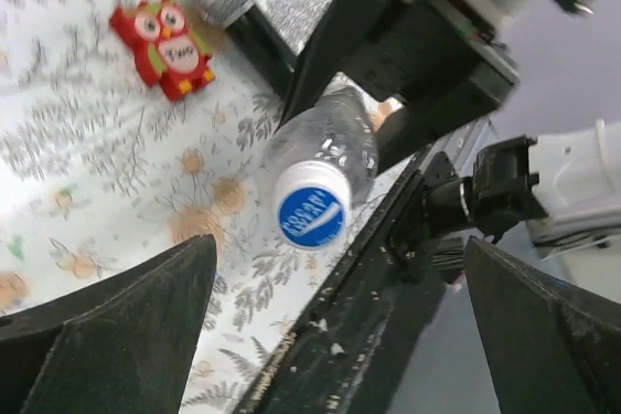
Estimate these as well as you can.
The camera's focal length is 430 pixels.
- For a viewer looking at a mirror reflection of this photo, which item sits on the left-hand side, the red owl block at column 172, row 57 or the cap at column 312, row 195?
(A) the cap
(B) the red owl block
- A
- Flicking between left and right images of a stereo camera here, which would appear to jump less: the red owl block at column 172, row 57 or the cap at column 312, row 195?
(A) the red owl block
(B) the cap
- A
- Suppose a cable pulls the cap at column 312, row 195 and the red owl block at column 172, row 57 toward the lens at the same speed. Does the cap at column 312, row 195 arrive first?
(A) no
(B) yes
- B
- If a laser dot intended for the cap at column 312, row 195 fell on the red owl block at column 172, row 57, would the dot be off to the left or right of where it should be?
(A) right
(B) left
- B
